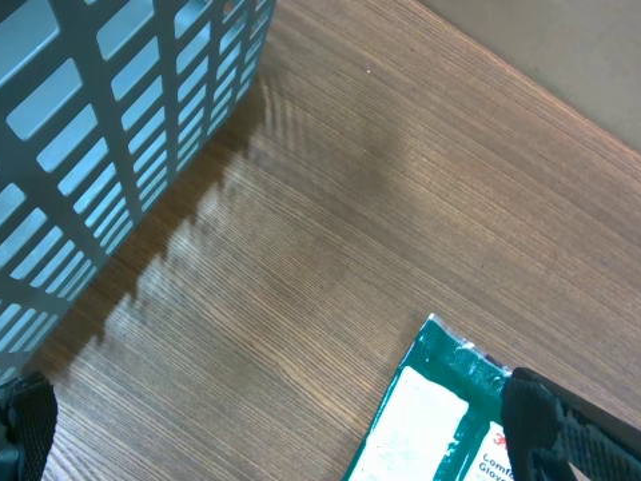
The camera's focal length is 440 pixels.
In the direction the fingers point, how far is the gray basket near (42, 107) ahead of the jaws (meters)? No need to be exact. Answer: around 0.06 meters
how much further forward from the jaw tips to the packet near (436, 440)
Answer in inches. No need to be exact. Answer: around 6 inches
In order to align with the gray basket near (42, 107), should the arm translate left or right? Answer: left
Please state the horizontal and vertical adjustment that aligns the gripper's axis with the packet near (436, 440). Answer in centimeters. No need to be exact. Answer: 11 centimeters to the right; 20 centimeters down
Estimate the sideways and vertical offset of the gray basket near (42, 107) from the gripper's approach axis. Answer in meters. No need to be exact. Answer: 0.07 meters to the left; 0.05 meters up
